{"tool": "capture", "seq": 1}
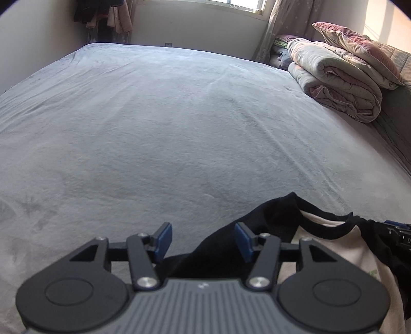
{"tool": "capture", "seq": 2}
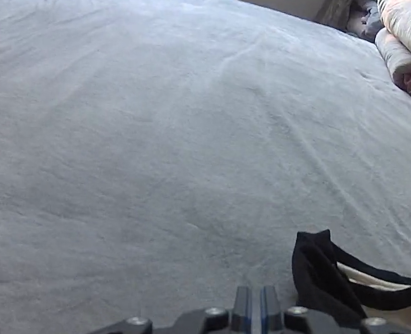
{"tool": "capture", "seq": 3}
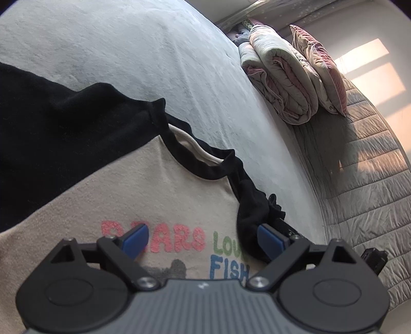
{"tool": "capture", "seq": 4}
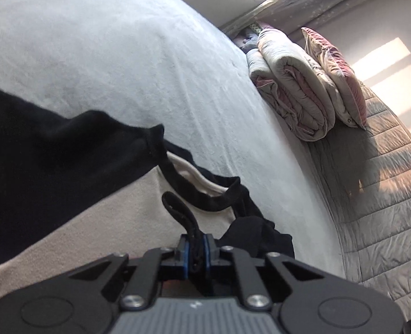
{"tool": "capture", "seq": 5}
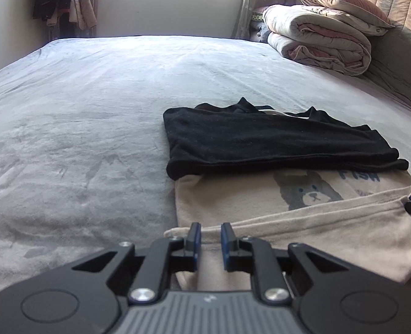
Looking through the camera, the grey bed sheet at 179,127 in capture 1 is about 37.1 cm away.
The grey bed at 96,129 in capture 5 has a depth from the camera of 29.9 cm.
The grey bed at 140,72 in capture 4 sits 30.0 cm from the camera.
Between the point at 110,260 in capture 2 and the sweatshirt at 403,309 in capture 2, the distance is 27.7 cm.
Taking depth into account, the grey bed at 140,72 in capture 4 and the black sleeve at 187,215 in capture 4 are 24.6 cm apart.
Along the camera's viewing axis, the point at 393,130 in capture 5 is 44.4 cm out.
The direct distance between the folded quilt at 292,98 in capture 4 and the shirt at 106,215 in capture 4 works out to 98.4 cm.
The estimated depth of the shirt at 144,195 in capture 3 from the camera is 16.8 cm.
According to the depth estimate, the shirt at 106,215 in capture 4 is 15.6 cm from the camera.
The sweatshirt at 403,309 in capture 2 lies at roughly 28.9 cm from the camera.
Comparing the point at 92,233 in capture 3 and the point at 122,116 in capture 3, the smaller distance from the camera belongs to the point at 92,233 in capture 3.
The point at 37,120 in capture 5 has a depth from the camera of 31.7 cm.
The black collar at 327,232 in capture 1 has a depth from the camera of 23.6 cm.
